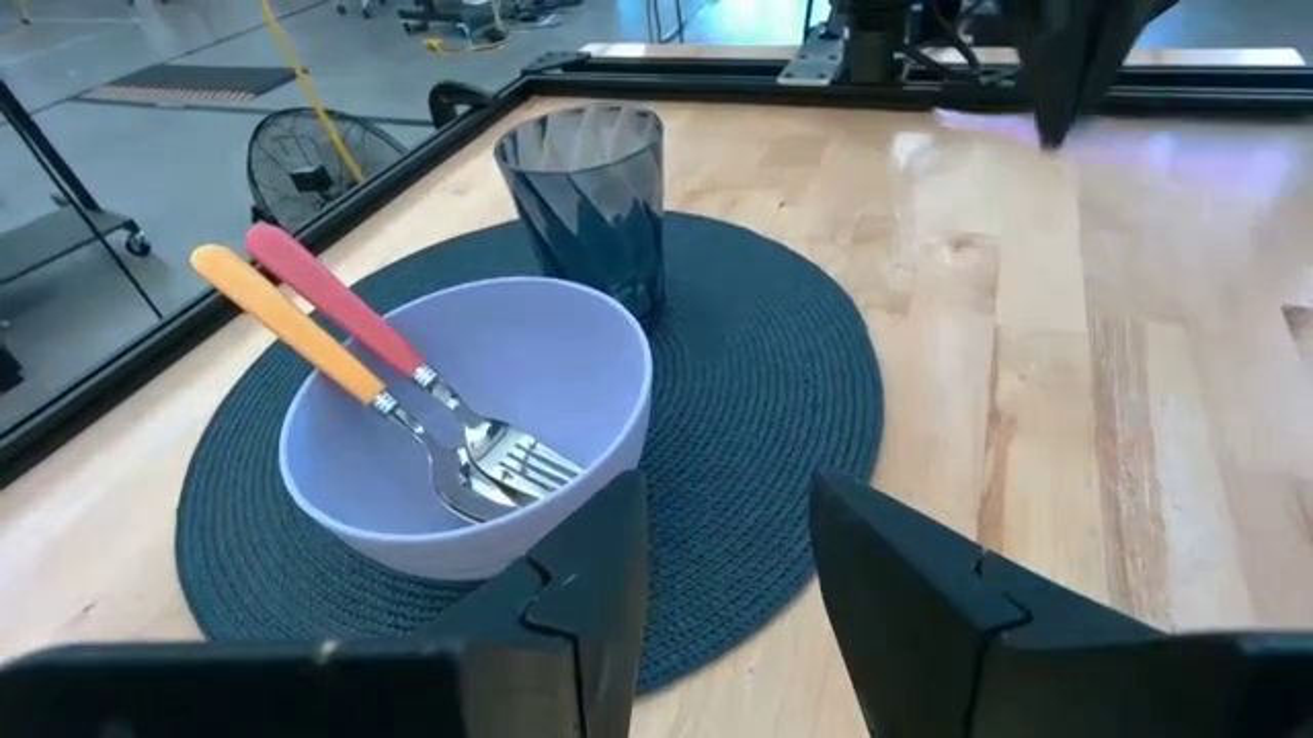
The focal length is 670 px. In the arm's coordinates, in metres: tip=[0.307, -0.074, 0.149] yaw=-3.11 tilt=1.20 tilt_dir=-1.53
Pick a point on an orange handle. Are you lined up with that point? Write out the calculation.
Orange handle: pixel (234, 277)
Where the gripper would land if it went straight down: below the picture
Error right in the picture: about -0.186 m
Error up in the picture: about 0.157 m
Picture right, in the arm's axes = (cos(yaw), sin(yaw)) = (cos(-3.11), sin(-3.11)) = (-1.000, -0.032)
Picture up, in the arm's axes = (-sin(yaw), cos(yaw)) = (0.032, -1.000)
Move = error right * picture right + error up * picture up = -0.186 * (-1.000, -0.032) + 0.157 * (0.032, -1.000) = (0.191, -0.151) m
New position = tip + move = (0.307, -0.074) + (0.191, -0.151) = (0.498, -0.225) m
Distance to move = sqrt(0.191^2 + (-0.151)^2) = 0.243 m
Lined up (within 0.02 m)? 0.243 >= 0.02, so no
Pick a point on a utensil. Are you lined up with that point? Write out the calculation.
Utensil: pixel (466, 490)
Where the gripper would land if it went straight down: below the picture
Error right in the picture: about -0.097 m
Error up in the picture: about 0.104 m
Picture right, in the arm's axes = (cos(yaw), sin(yaw)) = (cos(-3.11), sin(-3.11)) = (-1.000, -0.032)
Picture up, in the arm's axes = (-sin(yaw), cos(yaw)) = (0.032, -1.000)
Move = error right * picture right + error up * picture up = -0.097 * (-1.000, -0.032) + 0.104 * (0.032, -1.000) = (0.100, -0.101) m
New position = tip + move = (0.307, -0.074) + (0.100, -0.101) = (0.407, -0.175) m
Distance to move = sqrt(0.100^2 + (-0.101)^2) = 0.142 m
Lined up (within 0.02 m)? 0.142 >= 0.02, so no
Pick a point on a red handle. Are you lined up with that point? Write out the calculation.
Red handle: pixel (275, 249)
Where the gripper would land if it went straight down: below the picture
Error right in the picture: about -0.179 m
Error up in the picture: about 0.181 m
Picture right, in the arm's axes = (cos(yaw), sin(yaw)) = (cos(-3.11), sin(-3.11)) = (-1.000, -0.032)
Picture up, in the arm's axes = (-sin(yaw), cos(yaw)) = (0.032, -1.000)
Move = error right * picture right + error up * picture up = -0.179 * (-1.000, -0.032) + 0.181 * (0.032, -1.000) = (0.185, -0.175) m
New position = tip + move = (0.307, -0.074) + (0.185, -0.175) = (0.492, -0.249) m
Distance to move = sqrt(0.185^2 + (-0.175)^2) = 0.255 m
Lined up (within 0.02 m)? 0.255 >= 0.02, so no
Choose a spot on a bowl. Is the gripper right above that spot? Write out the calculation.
Bowl: pixel (536, 345)
Where the gripper would land if it went straight down: below the picture
Error right in the picture: about -0.075 m
Error up in the picture: about 0.177 m
Picture right, in the arm's axes = (cos(yaw), sin(yaw)) = (cos(-3.11), sin(-3.11)) = (-1.000, -0.032)
Picture up, in the arm's axes = (-sin(yaw), cos(yaw)) = (0.032, -1.000)
Move = error right * picture right + error up * picture up = -0.075 * (-1.000, -0.032) + 0.177 * (0.032, -1.000) = (0.081, -0.175) m
New position = tip + move = (0.307, -0.074) + (0.081, -0.175) = (0.388, -0.249) m
Distance to move = sqrt(0.081^2 + (-0.175)^2) = 0.193 m
Lined up (within 0.02 m)? 0.193 >= 0.02, so no
